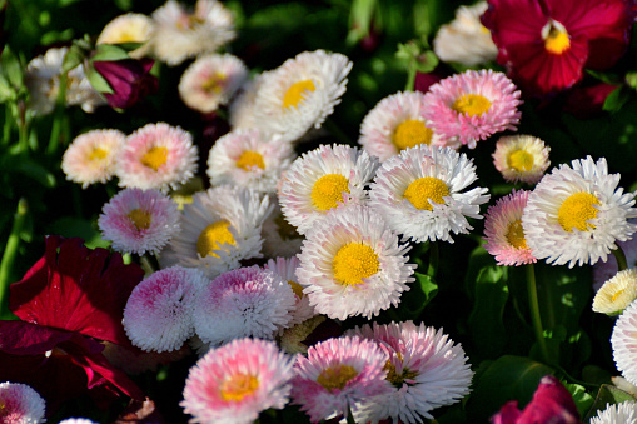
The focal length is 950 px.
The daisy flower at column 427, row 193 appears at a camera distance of 0.282 m.
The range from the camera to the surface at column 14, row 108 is 0.385 m.
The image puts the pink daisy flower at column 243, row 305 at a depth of 0.279 m.
